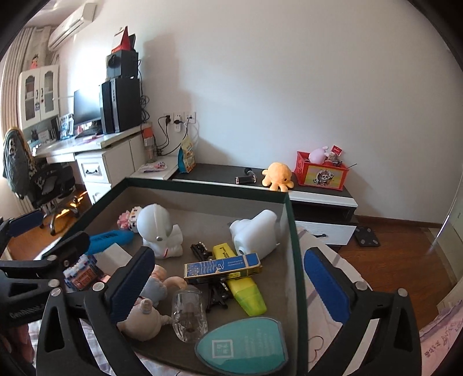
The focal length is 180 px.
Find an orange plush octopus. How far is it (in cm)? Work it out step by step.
Location: (278, 174)
Edges: (264, 177), (290, 177)
Size in pixels = 290 - 264 = 26 px
Physical size: about 15.5 cm
Distance = focal length * physical size / size in pixels = 180 * 15.5 / 26 = 107.3 cm
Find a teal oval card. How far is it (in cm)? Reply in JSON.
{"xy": [248, 346], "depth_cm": 9.9}
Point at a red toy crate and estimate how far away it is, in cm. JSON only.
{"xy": [311, 174], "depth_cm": 102.4}
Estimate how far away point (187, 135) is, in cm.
119.8
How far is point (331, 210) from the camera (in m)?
0.988
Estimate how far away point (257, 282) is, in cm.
18.5
